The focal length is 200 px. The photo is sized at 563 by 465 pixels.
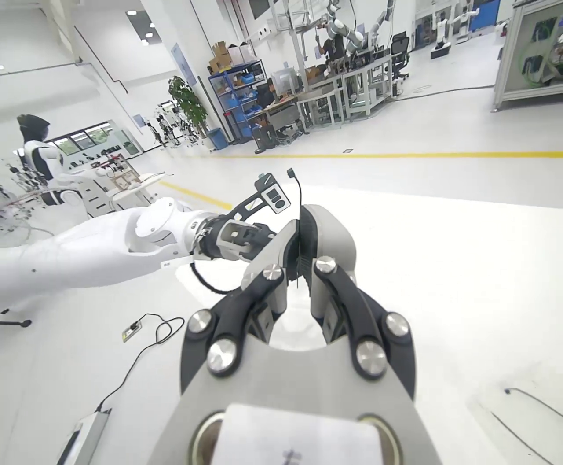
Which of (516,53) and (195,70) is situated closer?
(516,53)

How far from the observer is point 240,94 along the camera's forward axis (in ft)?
15.418

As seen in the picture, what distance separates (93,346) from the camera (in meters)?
1.396

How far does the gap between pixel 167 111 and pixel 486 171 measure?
23.300 feet

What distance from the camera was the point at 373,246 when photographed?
49.0cm

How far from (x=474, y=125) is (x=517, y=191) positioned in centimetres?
136.5

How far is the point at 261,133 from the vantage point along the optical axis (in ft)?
13.430

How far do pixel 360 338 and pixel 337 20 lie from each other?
4.186 metres

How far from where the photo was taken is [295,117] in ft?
13.877

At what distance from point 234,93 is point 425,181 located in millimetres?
4630

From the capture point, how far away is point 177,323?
1.318 m

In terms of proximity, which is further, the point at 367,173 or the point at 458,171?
the point at 367,173

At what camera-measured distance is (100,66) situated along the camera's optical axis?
5.065 metres

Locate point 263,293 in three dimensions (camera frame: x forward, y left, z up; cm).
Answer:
(7.8, 1.4, -3.0)

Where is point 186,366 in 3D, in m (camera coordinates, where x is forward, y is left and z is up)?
(0.061, 0.035, -0.047)

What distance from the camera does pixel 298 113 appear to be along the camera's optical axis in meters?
4.206

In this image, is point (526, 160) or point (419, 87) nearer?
point (526, 160)
